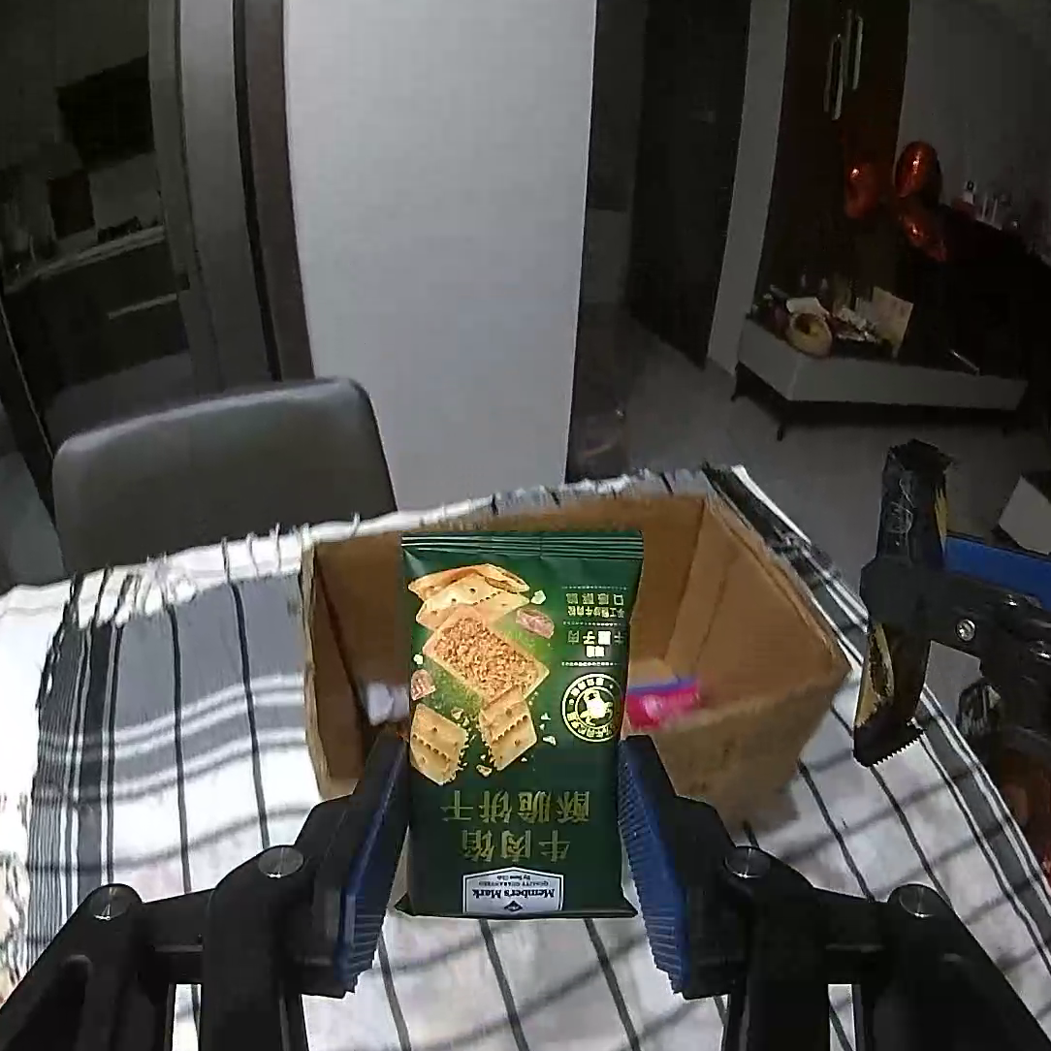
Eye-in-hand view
Toward the brown cardboard box seen at <721, 612>: does the green cracker pack go closer to the camera or farther from the camera? farther
With an aperture of 8.4 cm, is the gripper wide enough for the green cracker pack? True or false? true
Moving the brown cardboard box seen at <721, 612> toward the green cracker pack: is that a move to the left or to the right in this view? left
